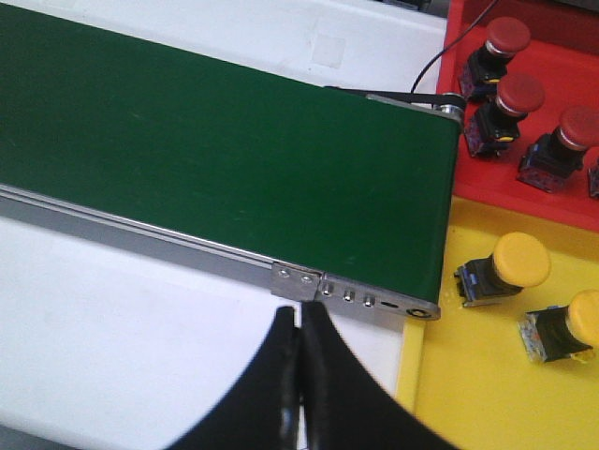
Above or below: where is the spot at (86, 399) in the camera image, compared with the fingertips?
In the camera image, the spot at (86, 399) is below the fingertips.
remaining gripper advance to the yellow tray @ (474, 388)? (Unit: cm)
The yellow tray @ (474, 388) is 17.9 cm ahead.
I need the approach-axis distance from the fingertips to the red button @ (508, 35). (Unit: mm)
The red button @ (508, 35) is 325 mm ahead.
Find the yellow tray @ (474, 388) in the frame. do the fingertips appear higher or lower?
The fingertips are higher in the frame.
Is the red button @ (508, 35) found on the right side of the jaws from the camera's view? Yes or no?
Yes.
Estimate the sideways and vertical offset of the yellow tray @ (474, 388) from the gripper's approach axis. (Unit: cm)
It's 12.7 cm right and 16.9 cm down.
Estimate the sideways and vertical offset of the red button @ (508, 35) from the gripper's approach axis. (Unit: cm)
It's 17.4 cm right and 7.4 cm up in the gripper's frame.
